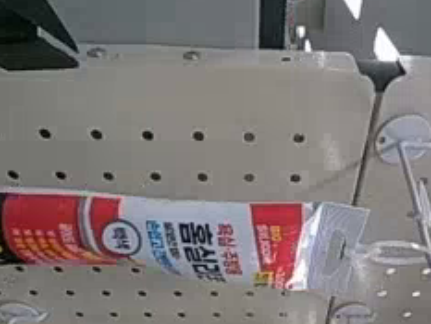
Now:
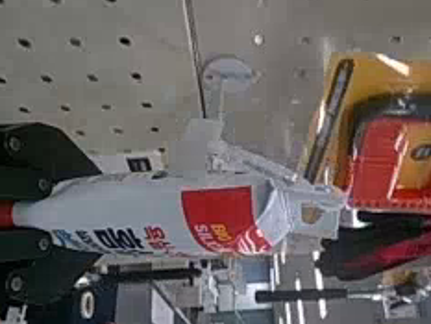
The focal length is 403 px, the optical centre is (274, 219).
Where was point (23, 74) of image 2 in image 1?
[198, 312]
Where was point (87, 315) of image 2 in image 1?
out of view
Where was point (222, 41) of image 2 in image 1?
[354, 294]
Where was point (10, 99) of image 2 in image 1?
out of view
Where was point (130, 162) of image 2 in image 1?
out of view
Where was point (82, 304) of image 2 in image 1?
out of view
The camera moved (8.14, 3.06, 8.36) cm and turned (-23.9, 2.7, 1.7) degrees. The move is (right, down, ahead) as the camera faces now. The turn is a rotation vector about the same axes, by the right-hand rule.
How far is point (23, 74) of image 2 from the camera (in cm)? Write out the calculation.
Same point in image 1: (198, 312)
Lens distortion: small
Without the rotation = (198, 312) rotated by (23.9, -2.7, -1.7) degrees = (179, 144)
Shift in x = 179 - 23 = 156 px
Pixels from centre = 179 - 274 = -95 px
Depth = (focal length · move right - pixels from centre · move ahead) / shift = (403 · 8.14 - (-95) · 8.36) / 156 = (3280.42 - (-794.2)) / 156 = 4074.62 / 156 = 26.1 cm
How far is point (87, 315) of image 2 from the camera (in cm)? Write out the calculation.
Same point in image 1: out of view, so can't triangulate
Depth by eye ≈ 176.6 cm
